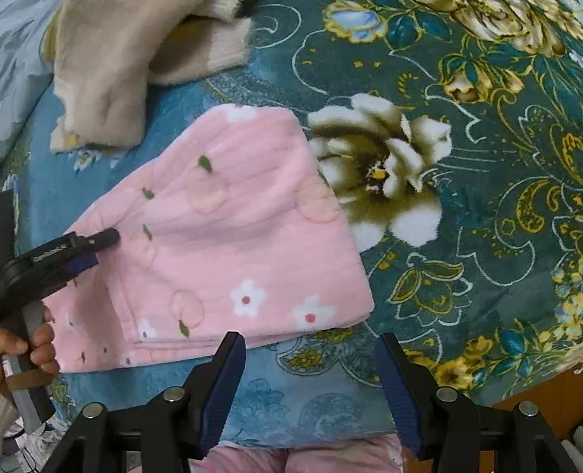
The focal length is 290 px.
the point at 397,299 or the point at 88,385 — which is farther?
the point at 88,385

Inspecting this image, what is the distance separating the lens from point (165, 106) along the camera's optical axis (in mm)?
335

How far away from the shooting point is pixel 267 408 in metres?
0.282

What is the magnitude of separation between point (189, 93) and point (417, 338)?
38.1cm

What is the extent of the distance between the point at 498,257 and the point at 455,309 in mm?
67

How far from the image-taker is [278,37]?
0.295 meters

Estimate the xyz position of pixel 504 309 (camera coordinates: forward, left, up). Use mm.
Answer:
(227, -209, -68)

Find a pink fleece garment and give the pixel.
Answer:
(226, 250)

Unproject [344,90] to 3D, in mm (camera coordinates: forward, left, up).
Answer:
(272, -52, 152)

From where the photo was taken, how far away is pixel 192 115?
32.1 centimetres

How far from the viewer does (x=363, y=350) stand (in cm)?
26.4

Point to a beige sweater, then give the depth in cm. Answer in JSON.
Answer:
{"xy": [136, 37], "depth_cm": 24.8}

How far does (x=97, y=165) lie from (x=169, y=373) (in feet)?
1.062

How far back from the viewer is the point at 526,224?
22.1cm

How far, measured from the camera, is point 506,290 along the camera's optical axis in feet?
0.744

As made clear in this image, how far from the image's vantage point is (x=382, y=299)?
25.9 cm

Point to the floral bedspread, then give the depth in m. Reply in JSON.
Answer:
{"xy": [491, 141], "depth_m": 0.231}

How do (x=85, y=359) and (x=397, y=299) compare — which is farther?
(x=85, y=359)

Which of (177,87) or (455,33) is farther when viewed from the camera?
(177,87)

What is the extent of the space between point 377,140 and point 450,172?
7.7 cm
